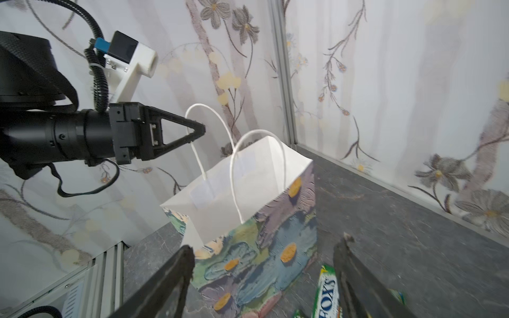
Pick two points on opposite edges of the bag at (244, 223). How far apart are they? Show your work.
Physical size: about 22.7 cm
Edges: (177, 228), (315, 219)
Size in pixels = sqrt((315 - 177)^2 + (228 - 219)^2) = 138 px
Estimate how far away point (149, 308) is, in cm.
6.3
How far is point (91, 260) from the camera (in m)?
0.539
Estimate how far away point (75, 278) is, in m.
0.498
